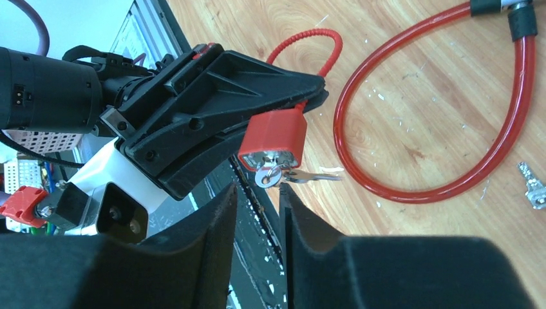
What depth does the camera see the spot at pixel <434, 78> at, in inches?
about 11.3 in
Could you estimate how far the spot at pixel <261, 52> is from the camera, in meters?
about 0.426 m
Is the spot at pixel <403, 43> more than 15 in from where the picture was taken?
nope
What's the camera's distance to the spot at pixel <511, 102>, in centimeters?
about 24.5 cm
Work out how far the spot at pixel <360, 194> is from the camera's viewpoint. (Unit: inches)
about 13.3 in
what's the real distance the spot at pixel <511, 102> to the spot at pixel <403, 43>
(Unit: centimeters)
about 11.7 cm
